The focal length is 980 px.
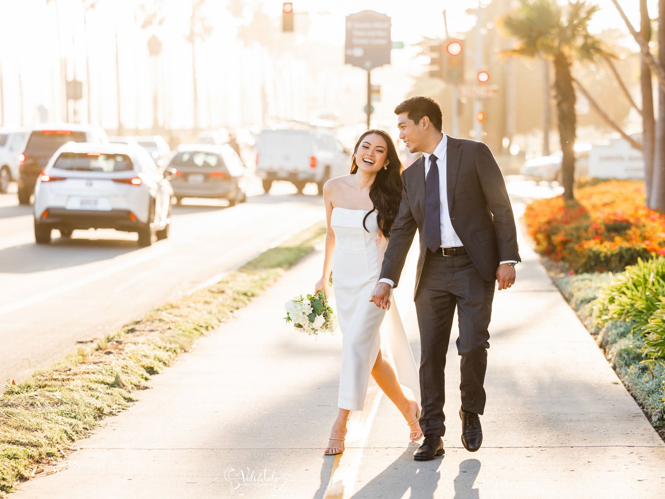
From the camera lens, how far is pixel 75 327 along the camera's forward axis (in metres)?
9.35

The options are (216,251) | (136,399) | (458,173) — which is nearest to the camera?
(458,173)

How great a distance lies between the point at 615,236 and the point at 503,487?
924cm

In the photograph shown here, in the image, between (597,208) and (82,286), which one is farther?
(597,208)

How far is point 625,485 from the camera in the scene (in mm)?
4677

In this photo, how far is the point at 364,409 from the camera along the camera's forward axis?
636 centimetres

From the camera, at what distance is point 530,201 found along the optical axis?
98.5ft

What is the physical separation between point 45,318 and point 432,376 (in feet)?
18.3

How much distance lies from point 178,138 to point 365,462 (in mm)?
60374

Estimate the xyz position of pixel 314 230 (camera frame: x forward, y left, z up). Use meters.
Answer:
(18.77, 0.34, 0.35)

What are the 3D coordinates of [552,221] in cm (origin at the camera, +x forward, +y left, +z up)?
(1548, -349, 44)

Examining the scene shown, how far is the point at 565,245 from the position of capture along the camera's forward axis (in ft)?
44.8

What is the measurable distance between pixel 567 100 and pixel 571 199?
309 centimetres

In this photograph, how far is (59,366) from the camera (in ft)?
23.6

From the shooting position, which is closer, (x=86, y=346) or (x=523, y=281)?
(x=86, y=346)

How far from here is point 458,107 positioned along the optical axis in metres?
28.6

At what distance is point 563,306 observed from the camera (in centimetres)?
1019

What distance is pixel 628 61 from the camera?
70108 millimetres

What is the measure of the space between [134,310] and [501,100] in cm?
5420

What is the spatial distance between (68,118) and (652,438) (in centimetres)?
5546

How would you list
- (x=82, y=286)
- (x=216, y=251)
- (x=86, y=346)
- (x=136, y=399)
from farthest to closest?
(x=216, y=251)
(x=82, y=286)
(x=86, y=346)
(x=136, y=399)

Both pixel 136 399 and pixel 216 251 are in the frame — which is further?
pixel 216 251

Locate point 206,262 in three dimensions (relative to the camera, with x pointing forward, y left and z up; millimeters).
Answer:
(14438, 1859, -195)
